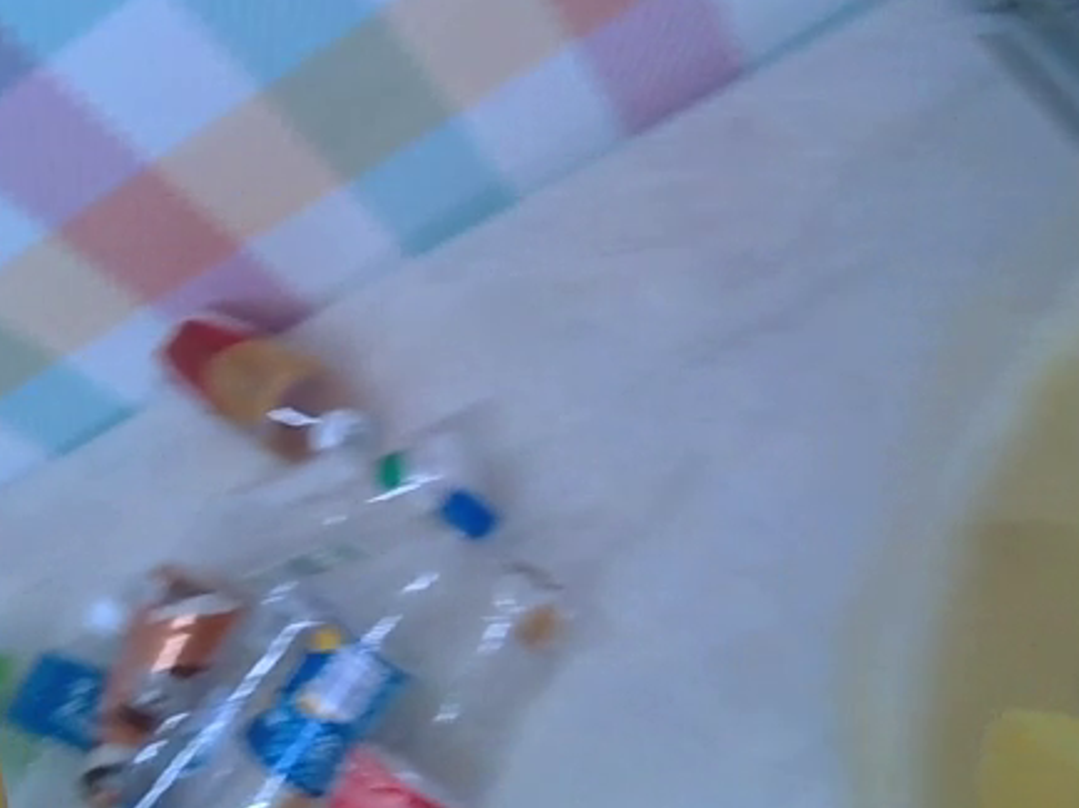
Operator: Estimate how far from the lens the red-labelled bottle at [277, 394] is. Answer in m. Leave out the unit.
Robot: 0.61
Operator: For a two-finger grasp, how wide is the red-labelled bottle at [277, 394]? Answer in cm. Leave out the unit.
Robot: 6
